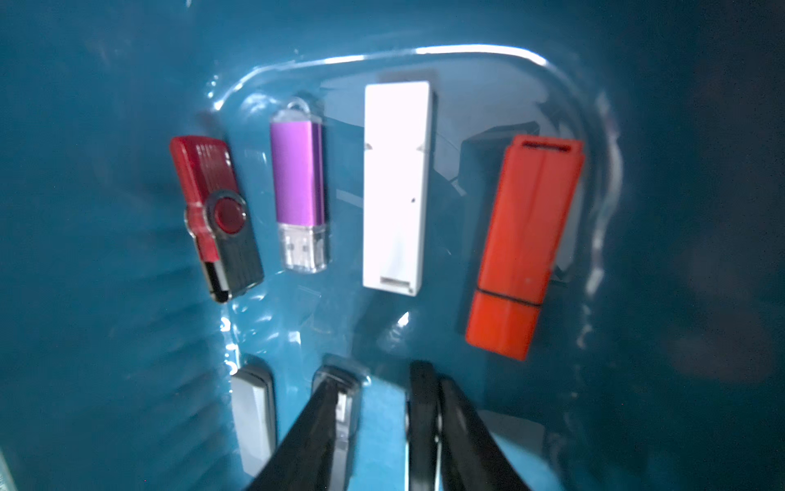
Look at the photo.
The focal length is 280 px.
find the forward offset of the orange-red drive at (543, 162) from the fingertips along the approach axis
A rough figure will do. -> ~8 millimeters.
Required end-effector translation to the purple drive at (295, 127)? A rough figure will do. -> 32 millimeters to the left; 79 millimeters up; 34 millimeters forward.
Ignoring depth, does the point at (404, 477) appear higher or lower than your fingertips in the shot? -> Lower.
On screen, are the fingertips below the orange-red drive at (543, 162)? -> Yes.
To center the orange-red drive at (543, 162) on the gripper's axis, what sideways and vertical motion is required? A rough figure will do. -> 39 millimeters to the right; 74 millimeters up.
